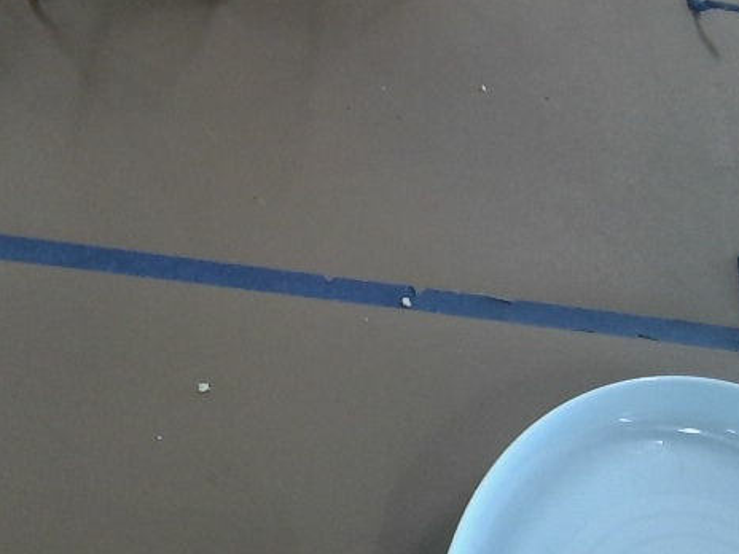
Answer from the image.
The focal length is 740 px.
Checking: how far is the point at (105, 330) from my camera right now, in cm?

24.1 centimetres

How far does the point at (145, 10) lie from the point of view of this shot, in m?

0.306 metres

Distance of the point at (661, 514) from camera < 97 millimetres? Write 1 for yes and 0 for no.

0

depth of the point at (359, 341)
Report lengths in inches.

10.1 inches

